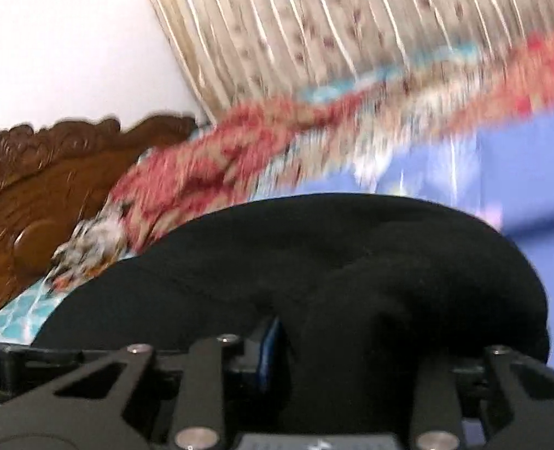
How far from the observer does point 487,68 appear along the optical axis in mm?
732

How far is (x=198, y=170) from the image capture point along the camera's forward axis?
105.8 centimetres

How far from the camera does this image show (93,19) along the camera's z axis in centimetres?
138.8

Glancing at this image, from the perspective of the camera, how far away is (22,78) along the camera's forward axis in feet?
3.909

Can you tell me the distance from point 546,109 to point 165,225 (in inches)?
33.80

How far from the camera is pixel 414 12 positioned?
1.083 meters

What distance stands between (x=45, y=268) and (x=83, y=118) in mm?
580

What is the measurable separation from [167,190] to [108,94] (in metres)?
0.648

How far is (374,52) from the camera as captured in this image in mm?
1220

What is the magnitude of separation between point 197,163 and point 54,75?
749 millimetres

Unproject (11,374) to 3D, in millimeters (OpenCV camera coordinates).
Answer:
(-76, 41, 91)

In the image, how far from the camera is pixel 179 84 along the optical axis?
165.6 centimetres

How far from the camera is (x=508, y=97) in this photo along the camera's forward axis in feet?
1.805

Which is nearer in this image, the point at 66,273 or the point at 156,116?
the point at 66,273

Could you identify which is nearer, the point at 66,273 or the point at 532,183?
the point at 532,183

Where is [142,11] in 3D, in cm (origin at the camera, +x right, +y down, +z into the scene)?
(-60.5, -91.9, 153.9)

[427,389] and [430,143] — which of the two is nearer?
[427,389]

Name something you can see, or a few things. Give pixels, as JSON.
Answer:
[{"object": "pants", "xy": [381, 267]}]
